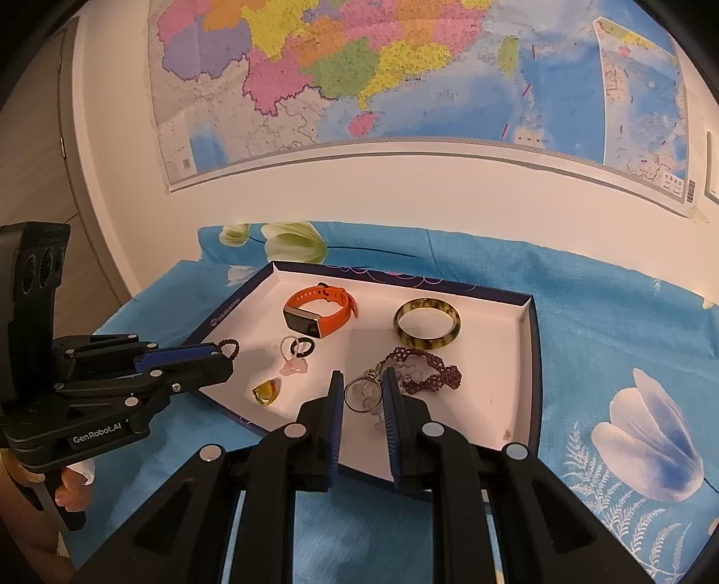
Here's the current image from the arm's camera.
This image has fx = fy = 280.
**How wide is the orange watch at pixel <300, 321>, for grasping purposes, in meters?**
0.067 m

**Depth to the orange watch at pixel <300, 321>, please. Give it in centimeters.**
The depth is 24.9 cm.

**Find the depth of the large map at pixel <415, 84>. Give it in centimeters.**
It's about 21.3 cm away.

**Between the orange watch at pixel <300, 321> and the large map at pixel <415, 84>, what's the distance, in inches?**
Estimated: 10.8 in.

